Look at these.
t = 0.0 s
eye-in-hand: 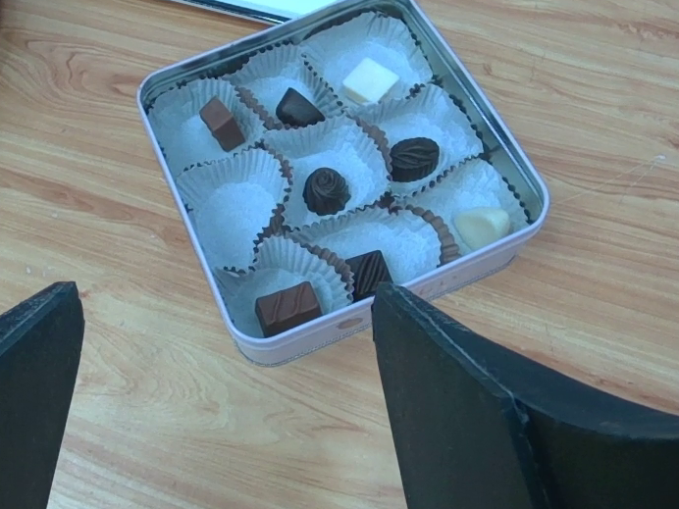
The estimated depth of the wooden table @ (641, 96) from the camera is 446 mm.
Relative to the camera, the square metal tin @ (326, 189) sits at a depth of 380 mm.
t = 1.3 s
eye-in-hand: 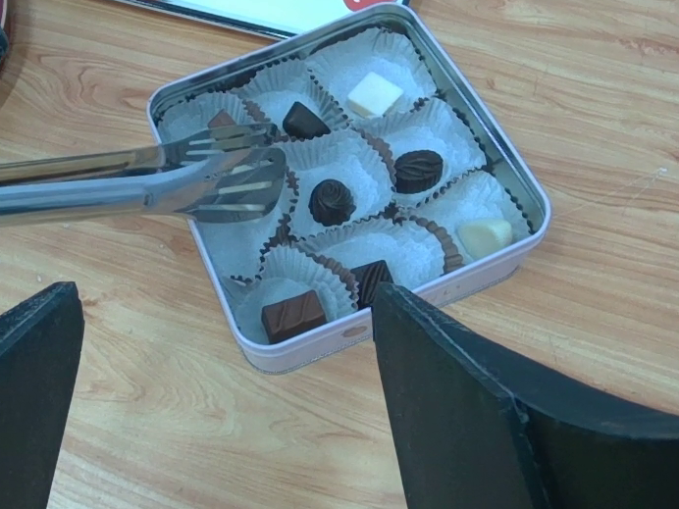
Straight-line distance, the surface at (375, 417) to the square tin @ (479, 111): 188 mm.
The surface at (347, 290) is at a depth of 365 mm.
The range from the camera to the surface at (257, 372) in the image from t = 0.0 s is 365 mm.
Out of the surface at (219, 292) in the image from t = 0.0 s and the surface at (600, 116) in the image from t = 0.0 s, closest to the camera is the surface at (219, 292) in the image from t = 0.0 s.
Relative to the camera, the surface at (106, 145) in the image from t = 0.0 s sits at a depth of 413 mm.
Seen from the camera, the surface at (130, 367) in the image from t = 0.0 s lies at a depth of 361 mm.
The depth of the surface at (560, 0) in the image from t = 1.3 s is 489 mm.
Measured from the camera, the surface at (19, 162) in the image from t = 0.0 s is 404 mm away.
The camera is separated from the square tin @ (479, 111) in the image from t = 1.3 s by 391 mm.
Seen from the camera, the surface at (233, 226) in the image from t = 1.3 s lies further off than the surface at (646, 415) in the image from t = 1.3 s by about 294 mm.
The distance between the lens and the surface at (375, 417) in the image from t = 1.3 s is 368 mm.
